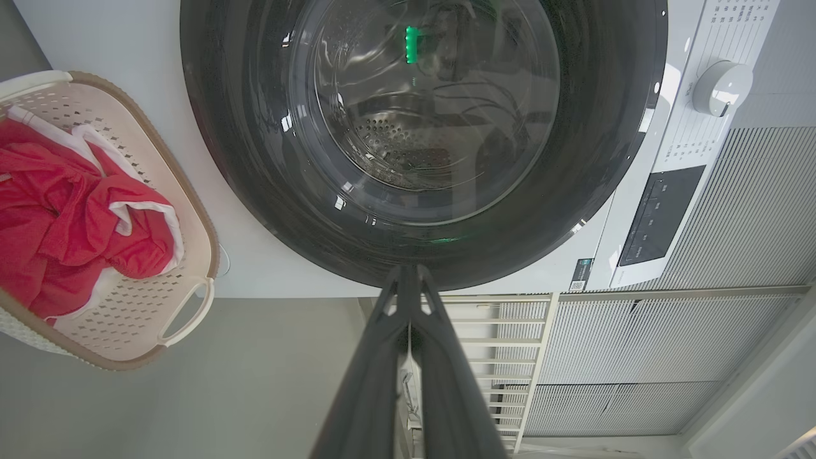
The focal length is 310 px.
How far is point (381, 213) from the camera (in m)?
0.43
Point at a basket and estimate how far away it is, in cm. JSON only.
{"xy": [115, 336], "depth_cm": 34.7}
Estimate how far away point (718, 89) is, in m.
0.31
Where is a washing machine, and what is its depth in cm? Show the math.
Position in the image: (474, 138)
Edges: (207, 148), (720, 148)
Apparent size = 720 − 207 = 513 px
Physical size ≈ 61.3 cm
Depth = focal length × physical size / apparent size = 310 × 61.3 / 513 = 37.0 cm
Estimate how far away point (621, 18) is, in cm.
25.6
